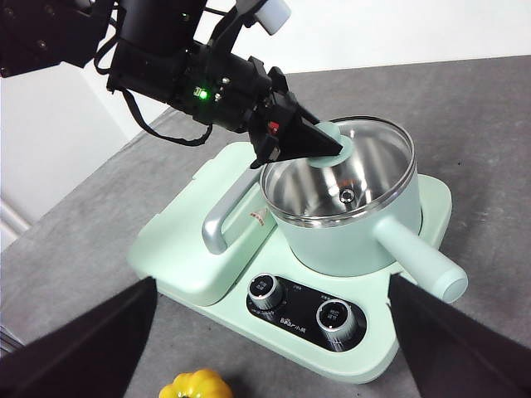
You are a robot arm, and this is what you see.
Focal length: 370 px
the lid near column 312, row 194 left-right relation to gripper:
right
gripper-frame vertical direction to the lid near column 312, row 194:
down
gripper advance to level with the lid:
271mm
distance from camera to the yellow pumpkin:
361mm
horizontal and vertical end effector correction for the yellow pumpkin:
left 66mm, down 225mm
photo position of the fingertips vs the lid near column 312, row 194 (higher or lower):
lower
